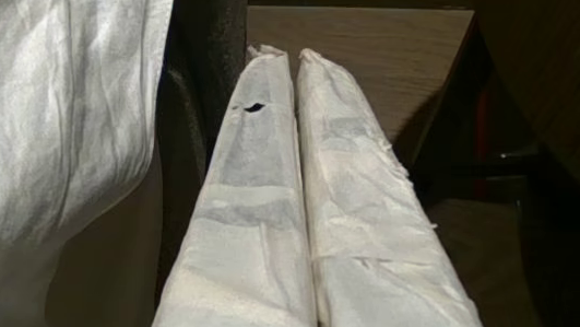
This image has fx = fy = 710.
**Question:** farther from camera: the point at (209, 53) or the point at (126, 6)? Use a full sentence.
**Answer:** Of the point at (209, 53) and the point at (126, 6), the camera is farther from the point at (209, 53).

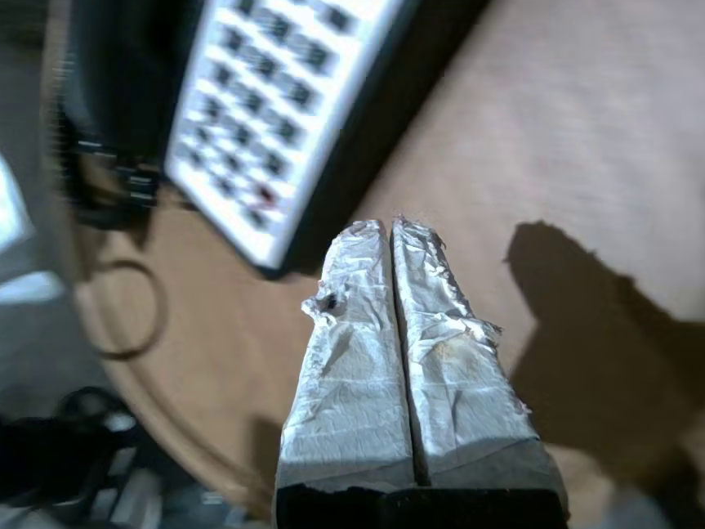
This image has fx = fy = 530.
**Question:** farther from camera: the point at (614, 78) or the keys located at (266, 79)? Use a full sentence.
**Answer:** Of the point at (614, 78) and the keys located at (266, 79), the camera is farther from the keys located at (266, 79).

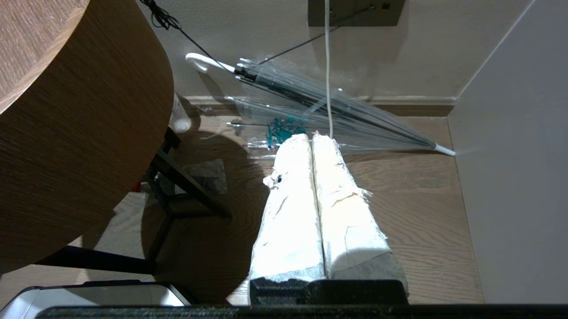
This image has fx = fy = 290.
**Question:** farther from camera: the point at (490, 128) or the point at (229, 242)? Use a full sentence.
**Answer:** Of the point at (490, 128) and the point at (229, 242), the camera is farther from the point at (229, 242).

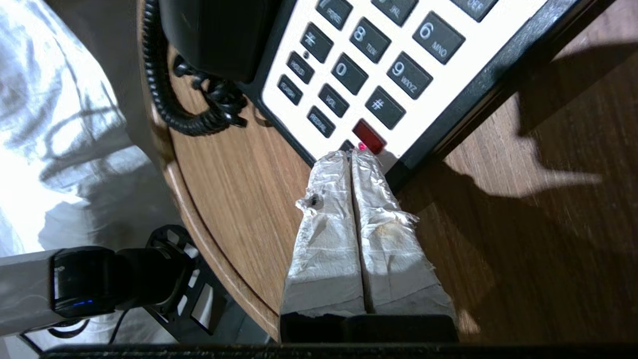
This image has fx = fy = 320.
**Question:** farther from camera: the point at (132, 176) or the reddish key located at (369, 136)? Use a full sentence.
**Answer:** Of the point at (132, 176) and the reddish key located at (369, 136), the camera is farther from the point at (132, 176).

